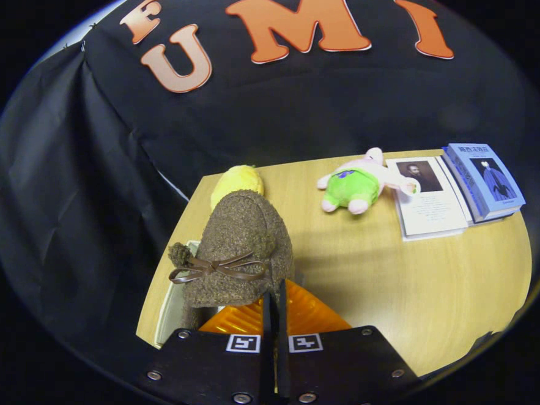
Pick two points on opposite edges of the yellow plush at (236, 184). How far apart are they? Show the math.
Physical span: about 13.7 cm
Opposite edges: (212, 192), (261, 177)
Span in pixels = sqrt((261 - 212)^2 + (192 - 177)^2) = 51 px
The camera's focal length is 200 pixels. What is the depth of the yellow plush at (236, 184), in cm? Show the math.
Distance from the camera = focal length * physical span / span in pixels = 200 * 13.7 / 51 = 53.7 cm
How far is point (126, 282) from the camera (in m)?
0.625
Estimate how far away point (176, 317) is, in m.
0.254
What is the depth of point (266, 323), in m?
0.082
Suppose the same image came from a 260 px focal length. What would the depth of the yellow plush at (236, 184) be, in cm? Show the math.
Distance from the camera = focal length * physical span / span in pixels = 260 * 13.7 / 51 = 69.8 cm
